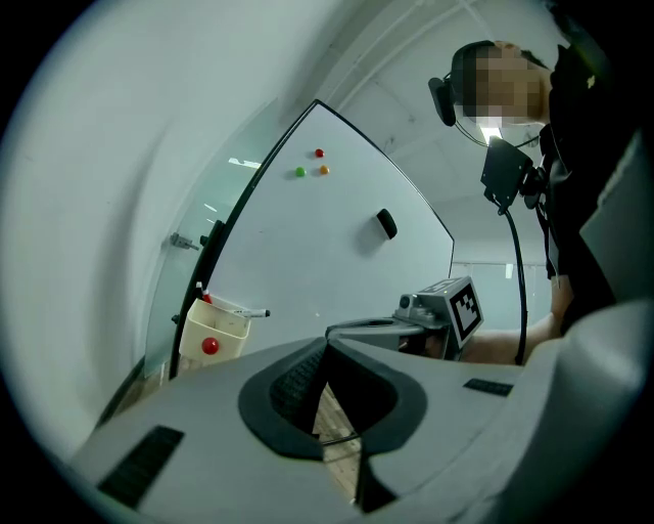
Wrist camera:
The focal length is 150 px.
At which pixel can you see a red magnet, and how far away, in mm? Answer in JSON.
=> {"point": [208, 346], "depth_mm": 207}
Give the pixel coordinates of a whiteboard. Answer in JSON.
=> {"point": [328, 257]}
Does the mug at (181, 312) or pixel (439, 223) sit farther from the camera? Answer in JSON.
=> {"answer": null}
